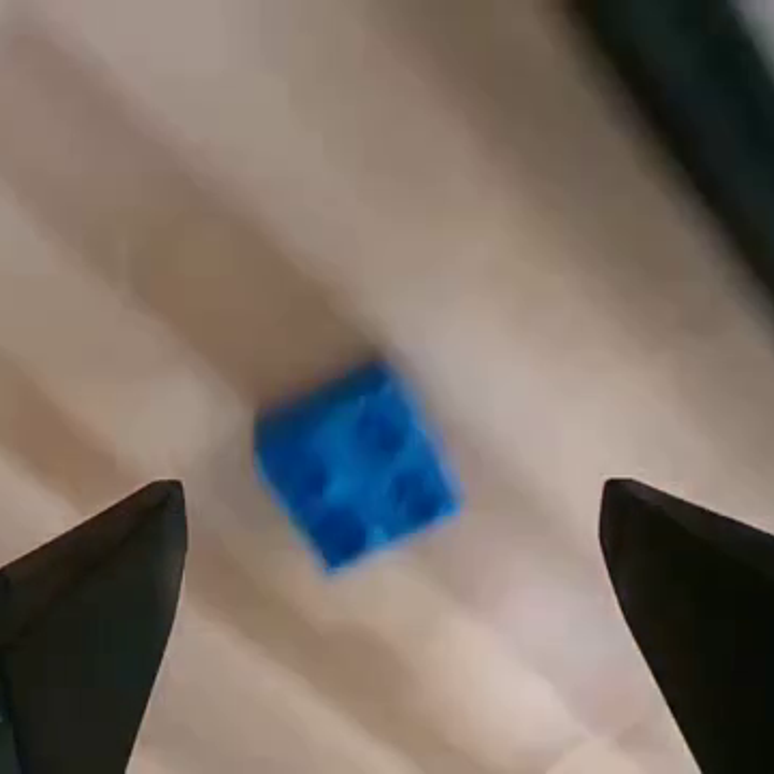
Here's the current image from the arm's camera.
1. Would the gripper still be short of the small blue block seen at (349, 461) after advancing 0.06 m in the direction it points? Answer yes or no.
No.
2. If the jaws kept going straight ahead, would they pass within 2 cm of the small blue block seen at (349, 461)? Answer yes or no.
Yes.
